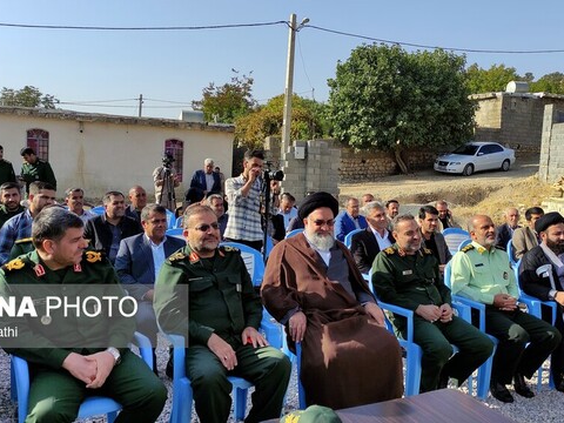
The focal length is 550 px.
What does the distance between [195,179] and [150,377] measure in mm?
6148

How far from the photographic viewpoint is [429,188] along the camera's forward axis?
17.1 meters

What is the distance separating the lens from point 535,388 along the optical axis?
423 centimetres

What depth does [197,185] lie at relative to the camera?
8757 millimetres

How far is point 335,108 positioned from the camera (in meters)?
20.7

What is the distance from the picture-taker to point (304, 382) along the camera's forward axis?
3.23m

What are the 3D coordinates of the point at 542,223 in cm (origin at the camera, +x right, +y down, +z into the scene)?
(217, 10, 451)

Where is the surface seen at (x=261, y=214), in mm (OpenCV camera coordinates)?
(-213, 31, 5766)

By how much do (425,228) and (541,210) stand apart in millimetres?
1739

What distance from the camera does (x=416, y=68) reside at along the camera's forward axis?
797 inches

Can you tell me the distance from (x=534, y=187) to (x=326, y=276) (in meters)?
13.9

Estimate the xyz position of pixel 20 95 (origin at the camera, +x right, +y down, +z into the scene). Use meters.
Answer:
(-18.70, -8.29, 40.12)

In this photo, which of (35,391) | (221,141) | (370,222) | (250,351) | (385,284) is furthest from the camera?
(221,141)

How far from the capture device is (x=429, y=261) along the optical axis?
4111mm

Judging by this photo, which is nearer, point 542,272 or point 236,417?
point 236,417

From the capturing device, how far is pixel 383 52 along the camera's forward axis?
20064 mm

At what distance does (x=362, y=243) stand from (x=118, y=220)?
2179 millimetres

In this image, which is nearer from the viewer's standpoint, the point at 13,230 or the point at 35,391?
the point at 35,391

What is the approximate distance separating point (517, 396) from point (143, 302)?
2.84 metres

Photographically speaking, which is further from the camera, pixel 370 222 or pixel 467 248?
pixel 370 222

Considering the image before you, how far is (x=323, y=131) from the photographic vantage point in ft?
73.4

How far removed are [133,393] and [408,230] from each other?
2241mm

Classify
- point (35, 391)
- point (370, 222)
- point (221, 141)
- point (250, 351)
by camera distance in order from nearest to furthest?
point (35, 391)
point (250, 351)
point (370, 222)
point (221, 141)
